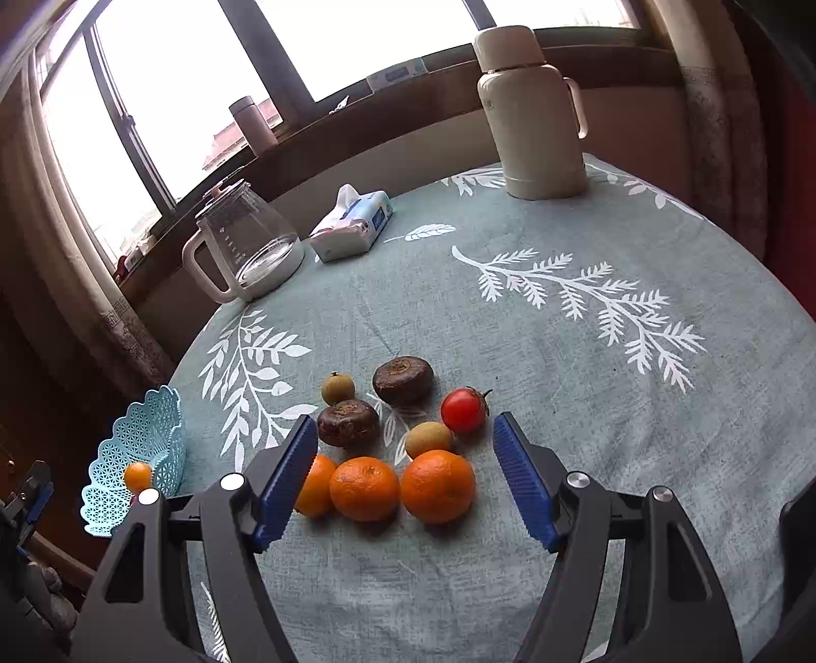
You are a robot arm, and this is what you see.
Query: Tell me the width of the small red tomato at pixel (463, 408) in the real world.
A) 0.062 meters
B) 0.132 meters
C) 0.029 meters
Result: C
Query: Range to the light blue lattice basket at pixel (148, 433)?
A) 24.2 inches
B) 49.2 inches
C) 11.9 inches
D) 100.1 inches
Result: C
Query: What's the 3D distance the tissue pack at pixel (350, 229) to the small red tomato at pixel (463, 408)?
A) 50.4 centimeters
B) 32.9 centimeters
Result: B
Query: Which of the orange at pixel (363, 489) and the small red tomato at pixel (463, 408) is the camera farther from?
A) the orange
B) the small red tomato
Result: B
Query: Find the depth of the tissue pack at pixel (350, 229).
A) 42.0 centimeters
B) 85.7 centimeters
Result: A
